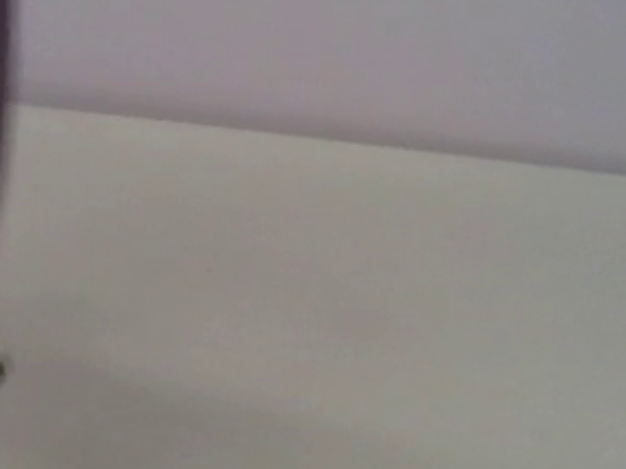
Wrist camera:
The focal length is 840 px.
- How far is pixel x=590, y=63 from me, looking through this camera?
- It's about 591 mm away.
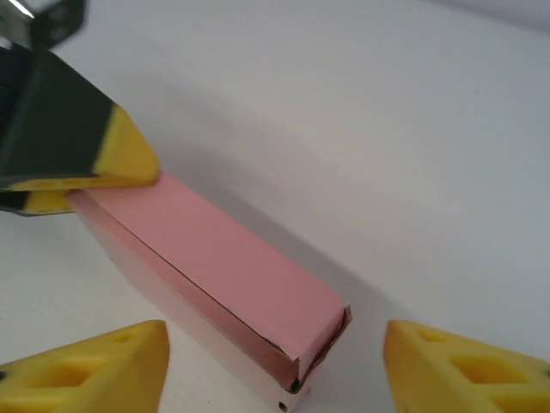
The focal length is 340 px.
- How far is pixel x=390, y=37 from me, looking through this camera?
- It's about 438 mm away.
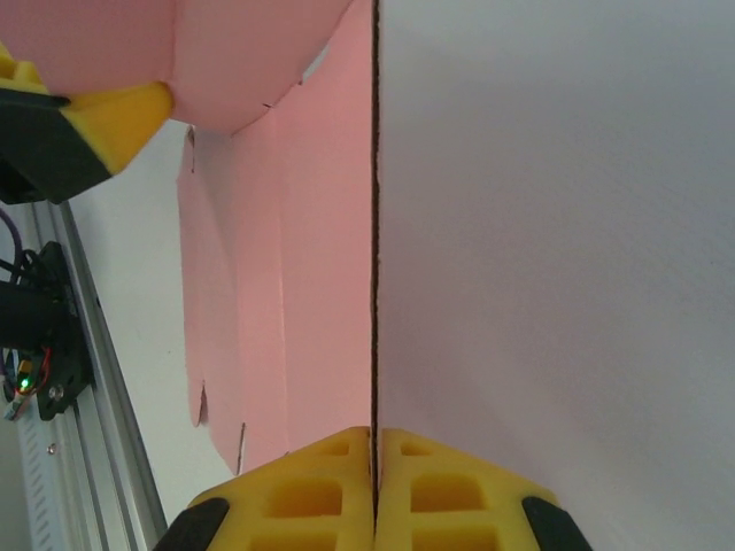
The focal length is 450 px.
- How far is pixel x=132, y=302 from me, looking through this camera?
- It's about 402 mm away.
